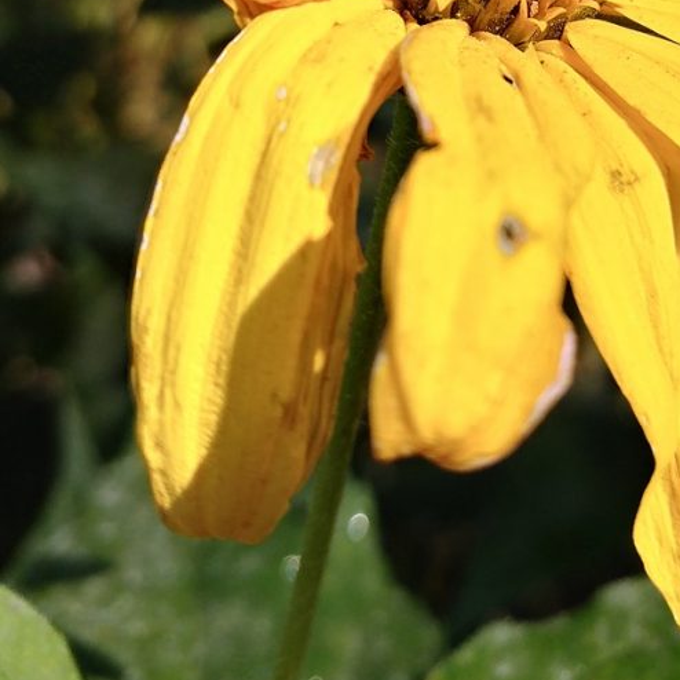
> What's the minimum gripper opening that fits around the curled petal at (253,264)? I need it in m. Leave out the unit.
0.012
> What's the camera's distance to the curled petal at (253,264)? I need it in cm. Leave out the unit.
12.2
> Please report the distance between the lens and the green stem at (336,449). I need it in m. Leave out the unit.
0.130
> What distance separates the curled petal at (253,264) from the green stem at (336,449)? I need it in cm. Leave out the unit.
1.5
